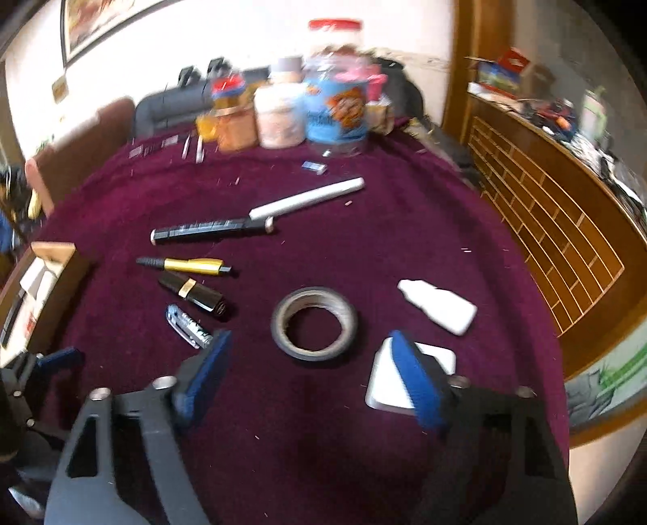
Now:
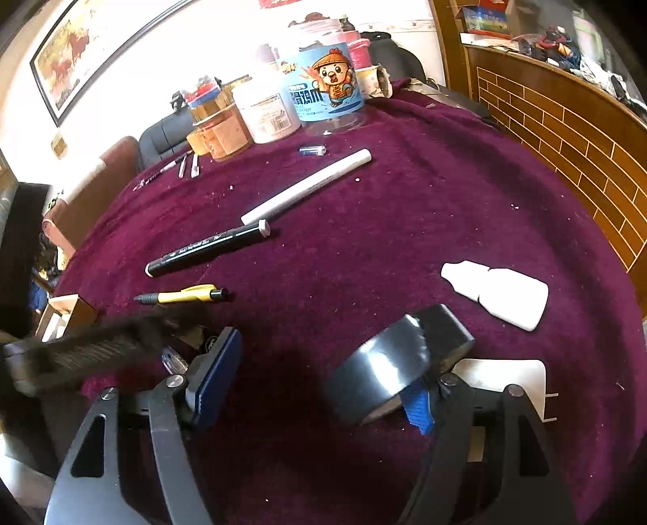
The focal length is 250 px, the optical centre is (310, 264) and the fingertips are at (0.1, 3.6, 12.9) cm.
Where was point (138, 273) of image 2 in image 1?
[138, 236]
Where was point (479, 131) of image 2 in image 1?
[454, 184]
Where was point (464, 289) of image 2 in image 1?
[413, 299]
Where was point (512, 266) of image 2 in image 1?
[454, 290]
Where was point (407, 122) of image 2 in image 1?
[397, 162]
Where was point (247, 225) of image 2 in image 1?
[255, 220]
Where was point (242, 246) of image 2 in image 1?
[246, 235]
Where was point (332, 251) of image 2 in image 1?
[322, 255]
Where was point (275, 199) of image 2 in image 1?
[279, 202]
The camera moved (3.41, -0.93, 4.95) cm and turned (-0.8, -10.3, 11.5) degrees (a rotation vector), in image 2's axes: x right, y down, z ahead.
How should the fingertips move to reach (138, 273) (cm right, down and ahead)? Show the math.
Match in image 1: (138, 236)
Lens distortion: large, but it has little effect on this depth
Corrected for the turn = (138, 236) rotated by (0.8, 10.3, -11.5) degrees = (195, 263)
Shift in x = 195 - 138 = 57 px
Pixels from centre = 195 - 310 = -115 px
Depth = (focal length × move right - pixels from centre × move ahead) / shift = (250 × 3.41 - (-115) × 4.95) / 57 = (852.5 - (-569.25)) / 57 = 1421.75 / 57 = 24.9 cm
Right of the camera ≈ -20.7 cm
Down from the camera ≈ 1.0 cm
From the fingertips = (right, down, depth) - fingertips = (-20.7, 1.0, 24.9) - (0.1, 3.6, 12.9) = (-20.8, -2.6, 12.0) cm
If I closed now, would that point be between the fingertips? no
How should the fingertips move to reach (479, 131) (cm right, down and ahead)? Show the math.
Match in image 1: (454, 184)
Lens distortion: too large to triangulate
Depth by eye ≈ 18.5 cm
Right of the camera ≈ 17.4 cm
Down from the camera ≈ -13.8 cm
From the fingertips = (right, down, depth) - fingertips = (17.4, -13.8, 18.5) - (0.1, 3.6, 12.9) = (17.3, -17.4, 5.6) cm
If I closed now, would that point be between the fingertips? no
